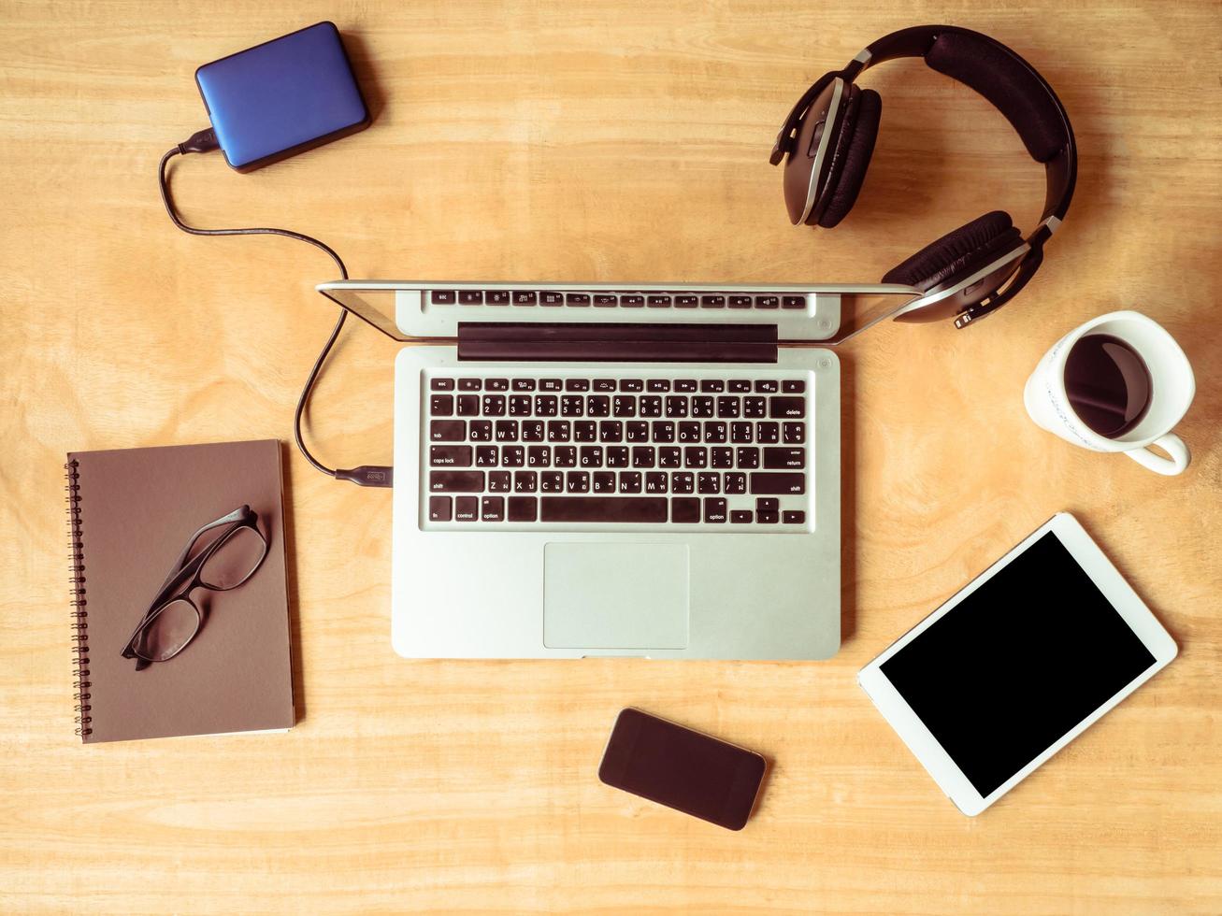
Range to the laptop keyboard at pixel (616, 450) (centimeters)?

Approximately 71.6cm.

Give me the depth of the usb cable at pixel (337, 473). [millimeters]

I'd estimate 731mm.

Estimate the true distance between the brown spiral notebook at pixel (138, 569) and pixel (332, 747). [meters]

I get 0.195m.

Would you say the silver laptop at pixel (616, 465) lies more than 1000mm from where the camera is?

No

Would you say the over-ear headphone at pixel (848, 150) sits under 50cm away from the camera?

No

